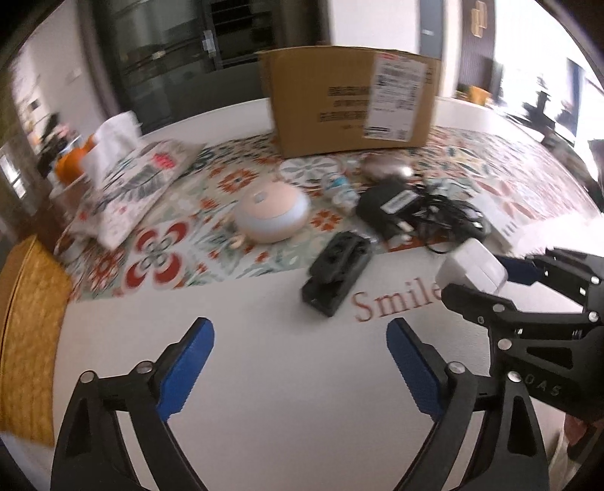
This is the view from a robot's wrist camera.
The spot at pixel (272,332) and the spot at pixel (385,400) differ in depth, and the closer of them is the spot at pixel (385,400).
Depth-wise, of the spot at pixel (241,275) and the spot at pixel (380,379), the nearer is the spot at pixel (380,379).
The range from the camera to the spot at pixel (217,240) is 22.4 cm.
